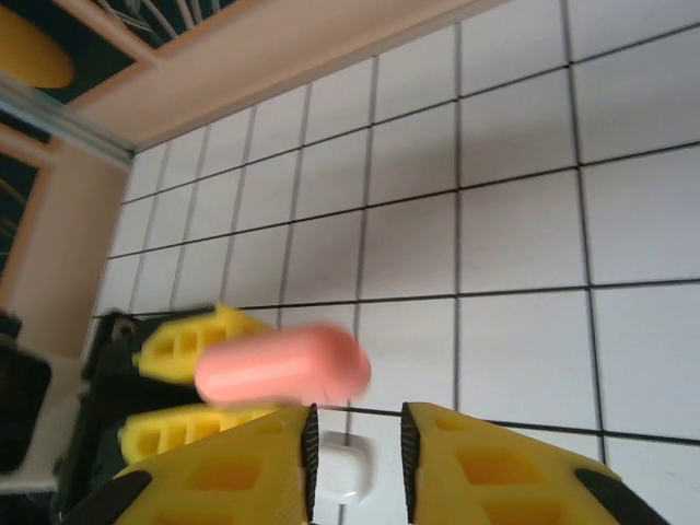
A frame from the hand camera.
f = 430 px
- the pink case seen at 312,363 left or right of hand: Left
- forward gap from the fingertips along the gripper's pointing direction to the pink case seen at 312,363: 4.0 centimeters
